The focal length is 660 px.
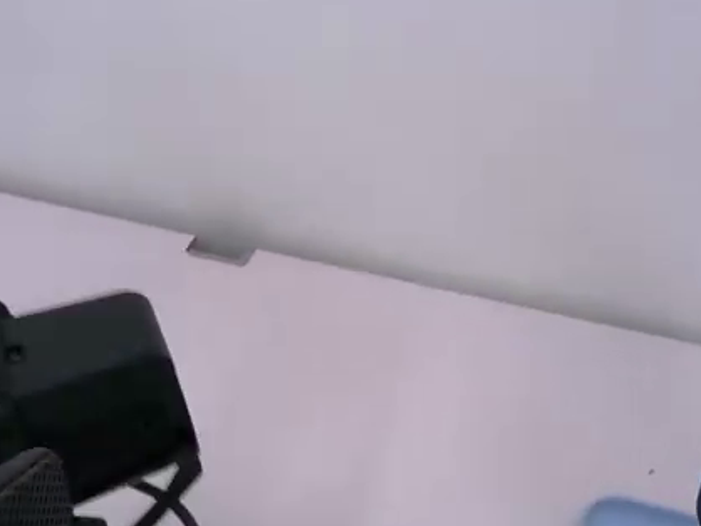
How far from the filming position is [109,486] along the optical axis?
0.24m

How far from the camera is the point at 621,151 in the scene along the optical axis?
21.16 inches

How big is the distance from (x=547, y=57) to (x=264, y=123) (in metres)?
0.26

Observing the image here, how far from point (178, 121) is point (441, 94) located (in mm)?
257

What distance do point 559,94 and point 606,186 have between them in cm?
9.5

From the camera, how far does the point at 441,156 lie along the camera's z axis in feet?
1.92

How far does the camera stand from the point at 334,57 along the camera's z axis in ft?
1.83

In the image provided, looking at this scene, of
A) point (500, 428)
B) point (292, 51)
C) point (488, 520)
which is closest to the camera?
point (488, 520)

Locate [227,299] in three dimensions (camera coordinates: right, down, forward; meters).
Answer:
(-0.112, 0.033, 0.610)

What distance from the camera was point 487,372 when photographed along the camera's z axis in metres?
0.56

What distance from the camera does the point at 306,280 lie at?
64.1 centimetres

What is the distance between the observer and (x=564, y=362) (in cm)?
58.0

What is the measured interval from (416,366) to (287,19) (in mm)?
312

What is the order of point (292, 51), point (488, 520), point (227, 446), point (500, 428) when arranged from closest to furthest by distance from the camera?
point (488, 520)
point (227, 446)
point (500, 428)
point (292, 51)

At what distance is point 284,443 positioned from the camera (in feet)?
1.61

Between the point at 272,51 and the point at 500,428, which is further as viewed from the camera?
the point at 272,51

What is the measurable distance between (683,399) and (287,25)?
1.522ft

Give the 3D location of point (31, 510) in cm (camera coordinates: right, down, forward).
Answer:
(-4.2, 3.3, 8.9)

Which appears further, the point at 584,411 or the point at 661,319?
the point at 661,319

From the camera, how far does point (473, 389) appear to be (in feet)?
1.79

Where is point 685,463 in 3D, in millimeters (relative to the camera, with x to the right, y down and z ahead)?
(259, 155, 501)

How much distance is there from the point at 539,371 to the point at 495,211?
0.487 ft

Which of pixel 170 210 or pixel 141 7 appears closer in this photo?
pixel 141 7
